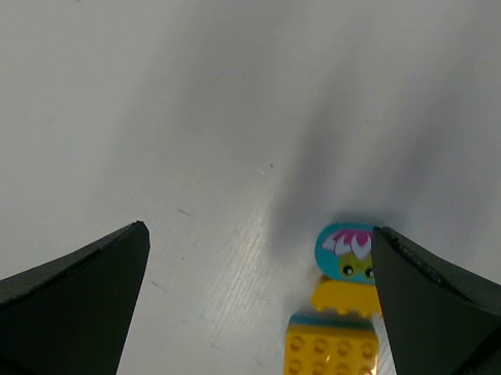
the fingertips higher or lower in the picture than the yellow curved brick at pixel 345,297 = Higher
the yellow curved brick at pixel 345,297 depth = 277 mm
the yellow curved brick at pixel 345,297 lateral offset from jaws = Right 54 mm
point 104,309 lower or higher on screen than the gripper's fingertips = Lower
